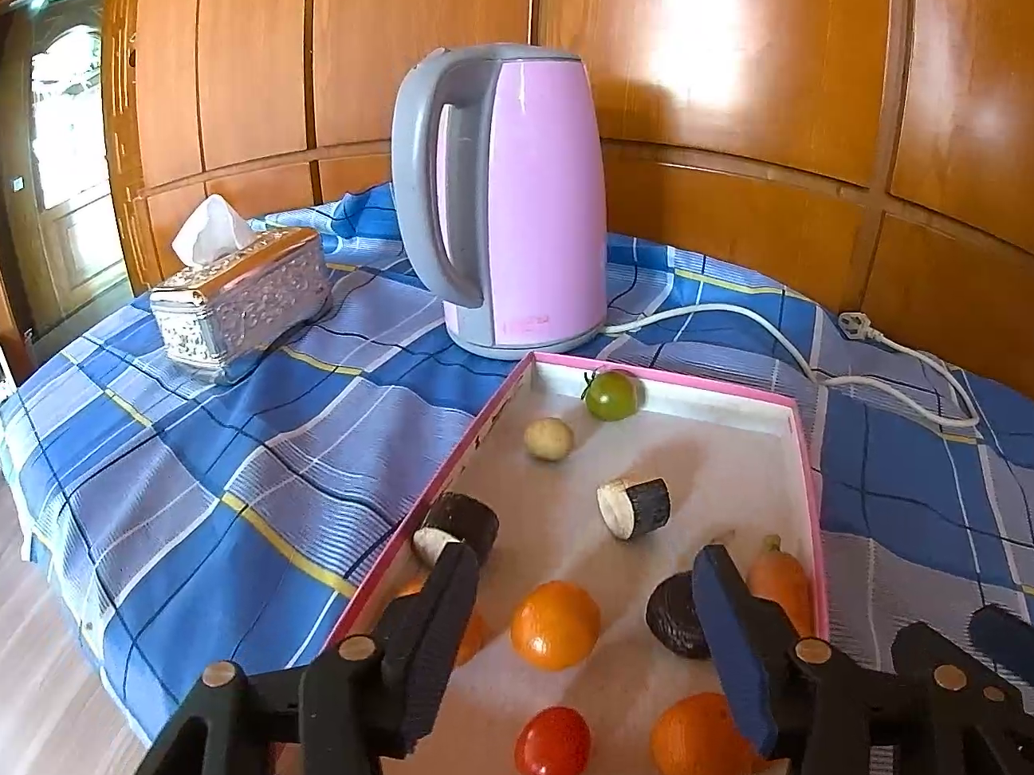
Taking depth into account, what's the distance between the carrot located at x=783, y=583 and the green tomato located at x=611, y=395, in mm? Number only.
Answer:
162
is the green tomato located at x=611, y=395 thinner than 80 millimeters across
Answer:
yes
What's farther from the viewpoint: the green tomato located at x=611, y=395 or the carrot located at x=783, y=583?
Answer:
green tomato
